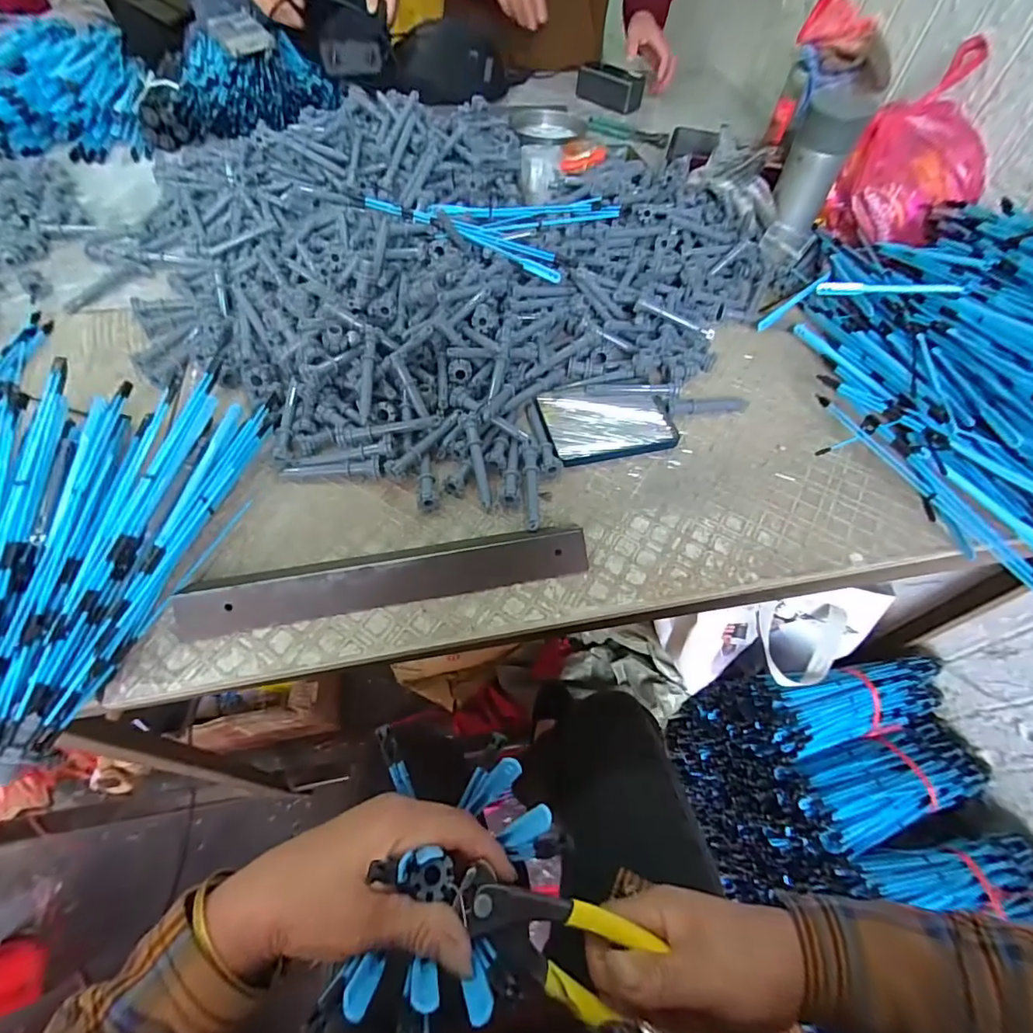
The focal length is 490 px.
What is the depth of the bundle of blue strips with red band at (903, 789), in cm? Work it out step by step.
Endpoints: (804, 817), (959, 736)
True span ≈ 24.6 cm
Apparent span = √((959 - 804)² + (817 - 736)²) = 175 px
Distance from the camera = focal length × true span / apparent span = 490 × 24.6 / 175 = 68.9 cm
